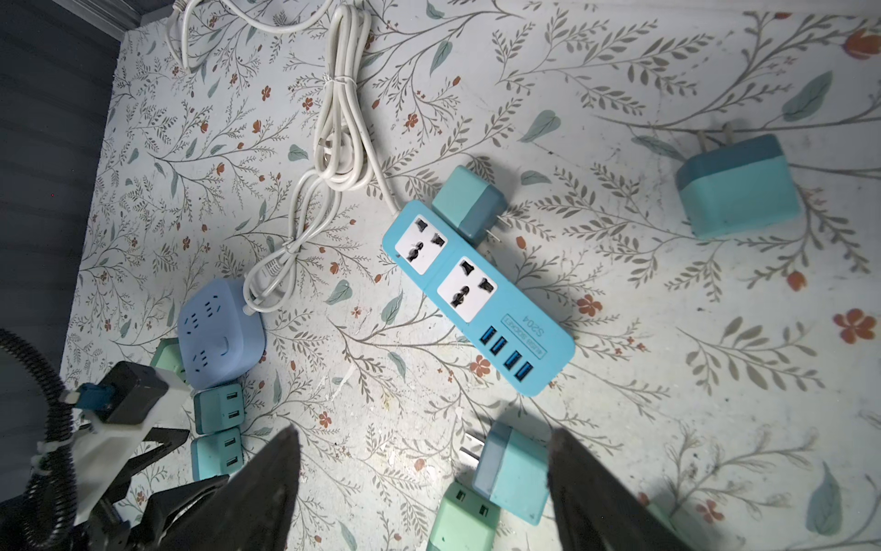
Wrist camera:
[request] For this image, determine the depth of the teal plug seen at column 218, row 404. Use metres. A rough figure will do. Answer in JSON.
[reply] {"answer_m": 0.32}
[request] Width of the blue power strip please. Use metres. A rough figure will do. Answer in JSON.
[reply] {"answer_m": 0.05}
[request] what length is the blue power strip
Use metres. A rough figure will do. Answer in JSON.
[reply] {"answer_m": 0.16}
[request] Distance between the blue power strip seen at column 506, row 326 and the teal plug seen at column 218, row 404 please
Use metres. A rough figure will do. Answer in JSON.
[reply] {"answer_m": 0.31}
